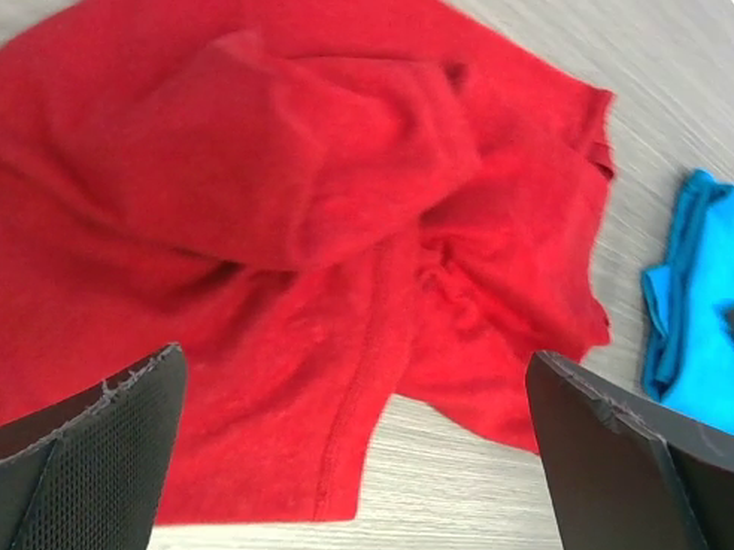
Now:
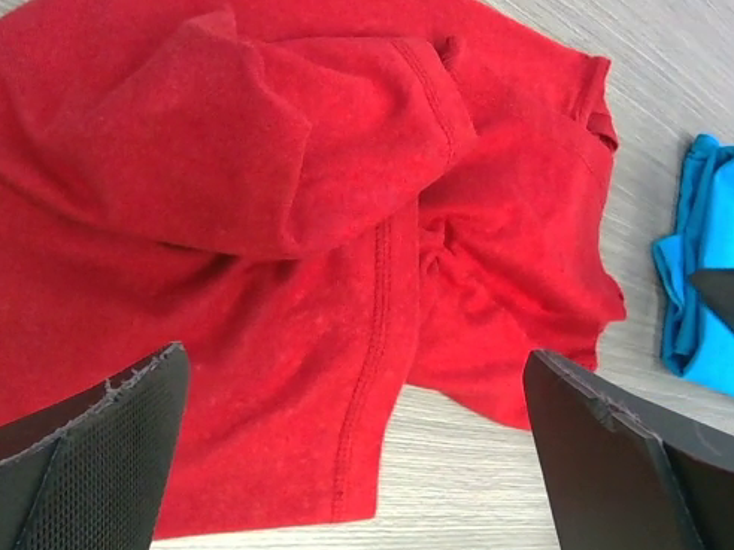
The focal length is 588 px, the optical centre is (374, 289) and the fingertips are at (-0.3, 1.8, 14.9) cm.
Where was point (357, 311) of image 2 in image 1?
[353, 322]
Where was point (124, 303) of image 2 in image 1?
[134, 302]
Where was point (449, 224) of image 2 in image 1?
[447, 244]
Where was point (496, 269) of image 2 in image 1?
[488, 289]
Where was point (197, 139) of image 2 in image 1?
[215, 152]
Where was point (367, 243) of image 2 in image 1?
[367, 259]
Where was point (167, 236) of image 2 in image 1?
[180, 242]
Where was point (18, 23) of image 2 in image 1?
[54, 29]
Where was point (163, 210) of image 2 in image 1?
[178, 218]
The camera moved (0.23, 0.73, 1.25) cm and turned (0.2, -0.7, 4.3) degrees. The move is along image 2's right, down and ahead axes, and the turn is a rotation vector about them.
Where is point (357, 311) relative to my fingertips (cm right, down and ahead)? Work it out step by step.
Same point in image 1: (353, 322)
Lens distortion: small
With the camera's turn undone = (353, 322) rotated by (-0.2, 0.7, -4.3) degrees = (363, 325)
Parallax in y = 325 - 311 = 14 px
Pixels from centre = 325 - 289 = 36 px
Depth = (focal length * move down - pixels from centre * move ahead) / parallax = (588 * 0.73 - 36 * 1.25) / 14 = (429.24 - 45) / 14 = 384.24 / 14 = 27.4 cm
Right of the camera = (x - centre x) * depth / focal length = (357 - 374) * 27.4 / 588 = -0.8 cm
Down from the camera = (y - centre y) * depth / focal length = (311 - 289) * 27.4 / 588 = 1.0 cm
From the fingertips = (right, down, depth) - fingertips = (-0.8, 1.0, 27.4) - (-0.3, 1.8, 14.9) = (-0.5, -0.8, 12.5) cm
Is that point where the fingertips would close? no
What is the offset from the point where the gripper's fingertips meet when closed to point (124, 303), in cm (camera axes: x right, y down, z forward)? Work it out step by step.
Same point in image 1: (134, 302)
Lens distortion: small
With the camera's turn undone = (134, 302) rotated by (-0.2, 0.7, -4.3) degrees = (144, 322)
Parallax in x = 144 - 124 = 20 px
Pixels from centre = 144 - 374 = -230 px
Depth = (focal length * move right - pixels from centre * move ahead) / parallax = (588 * 0.23 - (-230) * 1.25) / 20 = (135.24 - (-287.5)) / 20 = 422.74 / 20 = 21.1 cm
Right of the camera = (x - centre x) * depth / focal length = (124 - 374) * 21.1 / 588 = -9.0 cm
Down from the camera = (y - centre y) * depth / focal length = (303 - 289) * 21.1 / 588 = 0.5 cm
From the fingertips = (right, down, depth) - fingertips = (-9.0, 0.5, 21.1) - (-0.3, 1.8, 14.9) = (-8.7, -1.3, 6.2) cm
Is that point where the fingertips would close? no
